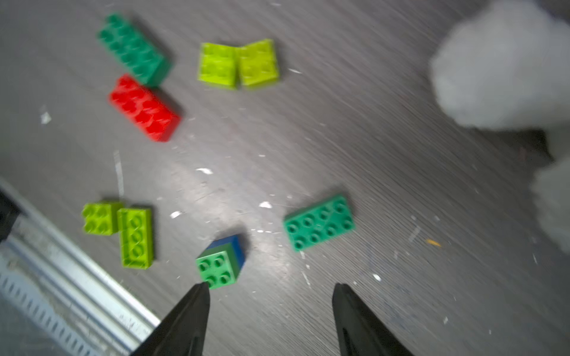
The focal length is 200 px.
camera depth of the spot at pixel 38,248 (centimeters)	25.9
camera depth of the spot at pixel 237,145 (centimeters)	21.2
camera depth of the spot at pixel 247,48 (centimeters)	18.0
